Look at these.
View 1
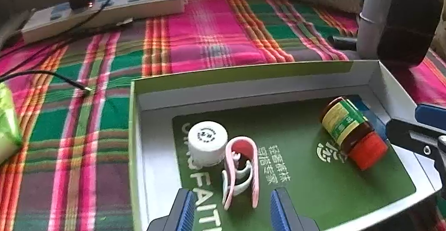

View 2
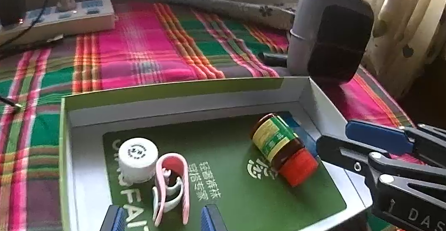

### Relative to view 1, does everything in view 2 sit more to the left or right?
Left

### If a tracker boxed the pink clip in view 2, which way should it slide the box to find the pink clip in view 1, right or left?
Right

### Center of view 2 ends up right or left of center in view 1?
Right

